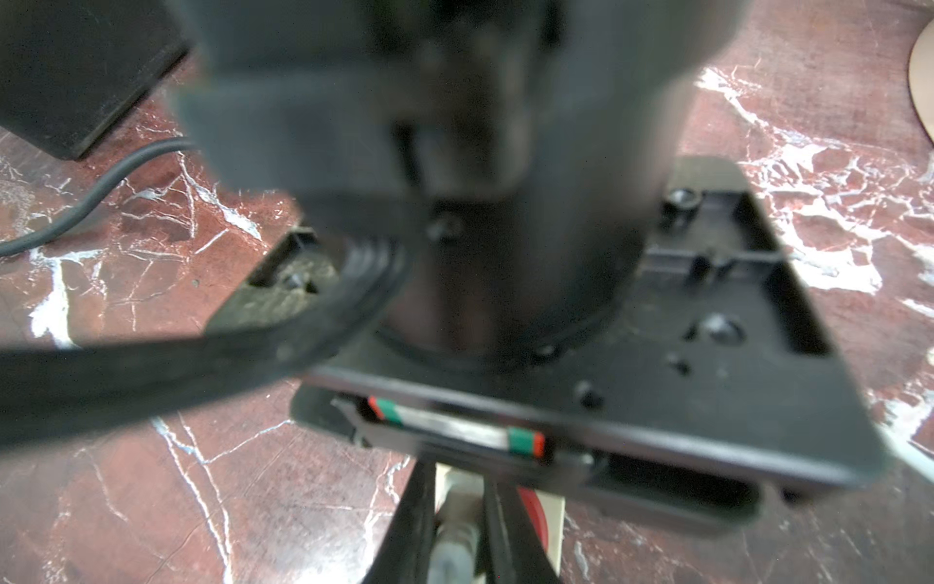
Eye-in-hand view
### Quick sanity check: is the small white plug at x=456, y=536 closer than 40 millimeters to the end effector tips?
yes

